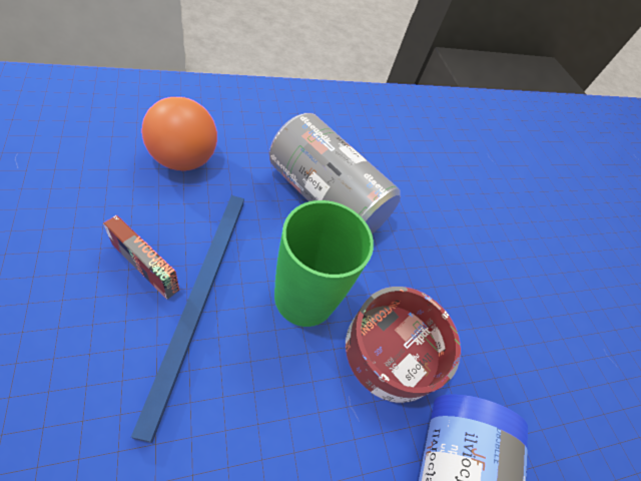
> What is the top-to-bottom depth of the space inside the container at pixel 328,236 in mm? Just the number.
90
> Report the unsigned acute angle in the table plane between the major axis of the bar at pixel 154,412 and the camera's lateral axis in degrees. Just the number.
80
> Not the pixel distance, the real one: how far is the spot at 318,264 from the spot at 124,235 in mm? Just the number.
155
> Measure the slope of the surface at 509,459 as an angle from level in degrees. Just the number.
12
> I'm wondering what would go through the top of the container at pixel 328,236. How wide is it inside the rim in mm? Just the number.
58
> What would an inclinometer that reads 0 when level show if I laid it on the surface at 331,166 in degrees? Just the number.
31
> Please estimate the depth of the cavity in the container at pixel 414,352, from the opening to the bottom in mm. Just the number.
29
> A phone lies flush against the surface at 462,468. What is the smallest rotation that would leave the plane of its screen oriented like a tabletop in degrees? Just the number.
37
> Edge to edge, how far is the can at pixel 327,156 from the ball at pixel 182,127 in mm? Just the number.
51
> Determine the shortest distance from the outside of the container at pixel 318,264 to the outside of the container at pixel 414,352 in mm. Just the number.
15
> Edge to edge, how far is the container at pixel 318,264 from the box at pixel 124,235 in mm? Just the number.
74
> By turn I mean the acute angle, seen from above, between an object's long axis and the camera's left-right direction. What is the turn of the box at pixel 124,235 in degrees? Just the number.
40
